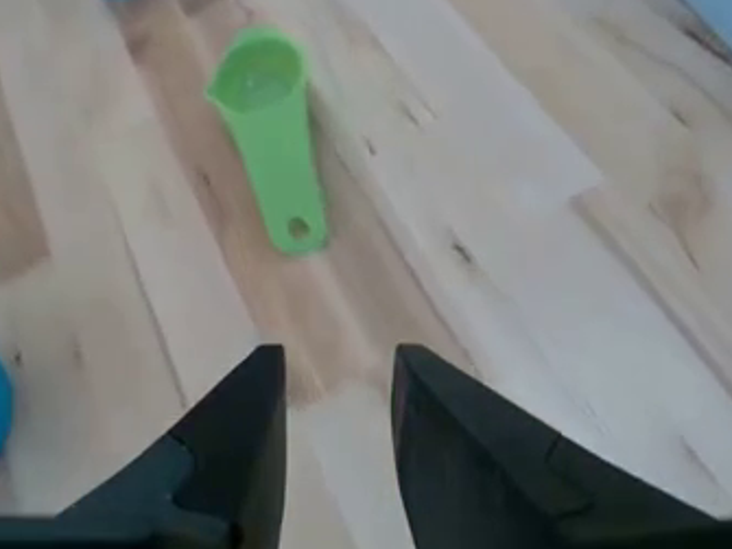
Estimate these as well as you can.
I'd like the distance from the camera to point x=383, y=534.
29.0 cm
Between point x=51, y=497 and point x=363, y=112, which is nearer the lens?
point x=51, y=497
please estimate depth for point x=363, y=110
37.9 cm
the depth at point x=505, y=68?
37.3 cm
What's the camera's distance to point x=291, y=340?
33.2 cm
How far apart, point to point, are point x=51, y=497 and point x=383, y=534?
15.6 cm
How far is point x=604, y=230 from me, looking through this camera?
32.8 cm
